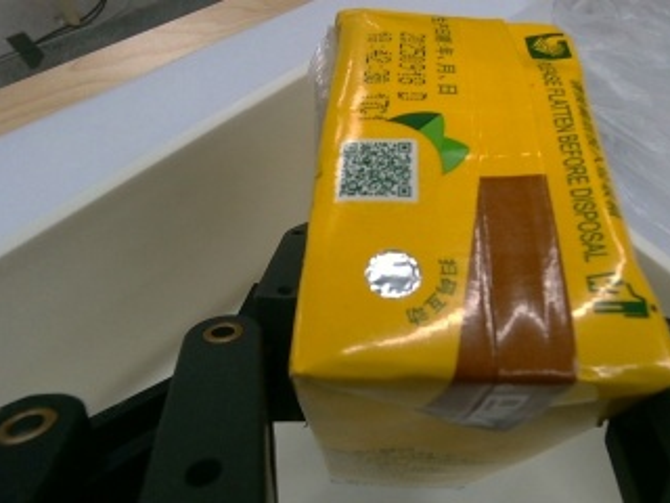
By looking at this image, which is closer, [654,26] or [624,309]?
[624,309]

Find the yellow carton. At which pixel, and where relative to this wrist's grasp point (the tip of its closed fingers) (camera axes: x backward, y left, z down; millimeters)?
[463,242], offset (45, 1, -8)

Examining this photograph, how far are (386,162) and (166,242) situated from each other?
9.1 centimetres

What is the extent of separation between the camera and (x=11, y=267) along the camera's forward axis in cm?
11.1

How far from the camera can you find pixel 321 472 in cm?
16.1

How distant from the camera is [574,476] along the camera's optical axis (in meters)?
0.157

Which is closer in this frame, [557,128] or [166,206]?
[557,128]

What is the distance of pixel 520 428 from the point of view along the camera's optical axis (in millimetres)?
72

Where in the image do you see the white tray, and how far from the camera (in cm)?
(95, 292), 13.4 cm

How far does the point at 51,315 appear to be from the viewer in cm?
12.8

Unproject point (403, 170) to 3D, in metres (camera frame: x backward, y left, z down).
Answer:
(-0.072, -0.011, -0.013)

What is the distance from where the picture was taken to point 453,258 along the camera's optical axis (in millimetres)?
65

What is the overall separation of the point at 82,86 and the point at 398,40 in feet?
0.808

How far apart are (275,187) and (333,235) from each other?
0.099m

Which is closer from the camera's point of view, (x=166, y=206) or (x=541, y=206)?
(x=541, y=206)

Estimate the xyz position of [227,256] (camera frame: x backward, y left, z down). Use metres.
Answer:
(-0.167, 0.038, 0.002)

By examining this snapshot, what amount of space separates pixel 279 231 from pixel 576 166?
127 millimetres

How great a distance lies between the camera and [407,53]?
0.278ft

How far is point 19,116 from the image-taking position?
0.259m
